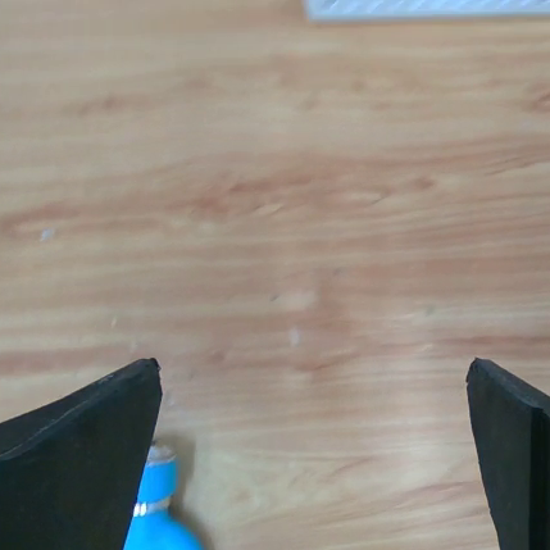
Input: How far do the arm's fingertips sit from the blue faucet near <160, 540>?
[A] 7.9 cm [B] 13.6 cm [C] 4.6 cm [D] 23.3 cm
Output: [D]
